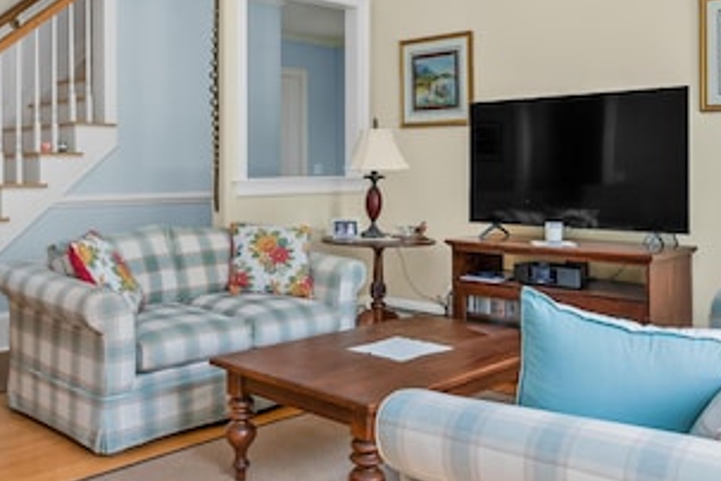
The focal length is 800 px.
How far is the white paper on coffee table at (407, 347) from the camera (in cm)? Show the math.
Endpoints: (349, 349), (451, 349)
Real size ≈ 37.9 cm
Apparent size = 451 - 349 = 102 px
Distance from the camera = focal length · real size / apparent size = 800 · 37.9 / 102 = 297.3 cm
